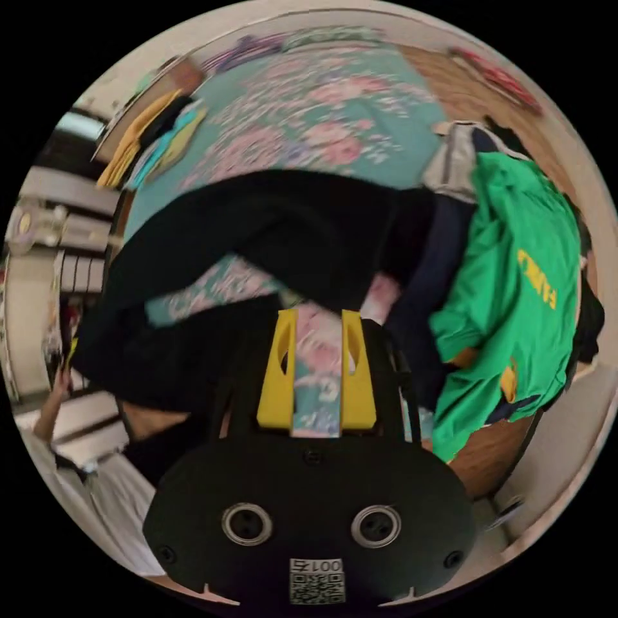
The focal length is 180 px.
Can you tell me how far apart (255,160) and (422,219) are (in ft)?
1.26

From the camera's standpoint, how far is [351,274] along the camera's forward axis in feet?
0.90

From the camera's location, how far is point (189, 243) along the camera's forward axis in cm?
35.2

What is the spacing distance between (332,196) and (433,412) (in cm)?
41.5

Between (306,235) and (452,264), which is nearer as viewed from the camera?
(452,264)

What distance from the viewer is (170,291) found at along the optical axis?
0.38 metres

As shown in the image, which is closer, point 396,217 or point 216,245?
point 396,217

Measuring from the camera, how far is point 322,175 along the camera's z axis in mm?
280

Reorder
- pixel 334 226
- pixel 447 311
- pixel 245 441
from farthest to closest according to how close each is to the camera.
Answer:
1. pixel 334 226
2. pixel 447 311
3. pixel 245 441

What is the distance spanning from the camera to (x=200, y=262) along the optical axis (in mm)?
350

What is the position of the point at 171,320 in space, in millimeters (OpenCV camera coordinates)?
(-355, 14, 383)

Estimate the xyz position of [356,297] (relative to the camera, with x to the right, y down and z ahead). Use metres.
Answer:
(0.072, -0.027, 0.274)

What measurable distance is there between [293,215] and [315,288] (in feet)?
0.46

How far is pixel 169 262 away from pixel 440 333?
0.58 metres

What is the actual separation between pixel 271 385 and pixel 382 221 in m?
0.28

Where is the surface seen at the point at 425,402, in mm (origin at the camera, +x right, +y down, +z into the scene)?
(192, 145, 247)

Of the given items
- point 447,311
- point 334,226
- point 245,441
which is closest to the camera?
point 245,441

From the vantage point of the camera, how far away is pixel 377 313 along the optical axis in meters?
0.27

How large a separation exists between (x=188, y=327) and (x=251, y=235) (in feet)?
0.81

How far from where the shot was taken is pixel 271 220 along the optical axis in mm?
309

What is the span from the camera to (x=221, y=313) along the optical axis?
33.7cm

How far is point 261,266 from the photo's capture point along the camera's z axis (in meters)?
0.32

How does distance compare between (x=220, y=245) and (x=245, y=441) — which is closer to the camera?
(x=245, y=441)
